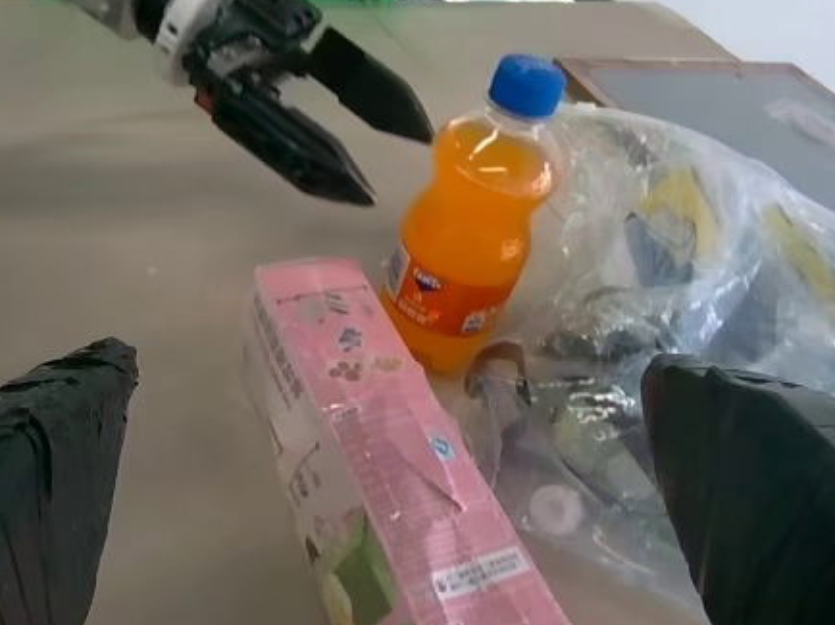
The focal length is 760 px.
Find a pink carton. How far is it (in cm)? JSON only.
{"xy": [424, 574], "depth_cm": 23.3}
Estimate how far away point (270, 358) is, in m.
0.30
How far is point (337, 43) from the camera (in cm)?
35.3
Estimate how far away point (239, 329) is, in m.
0.37
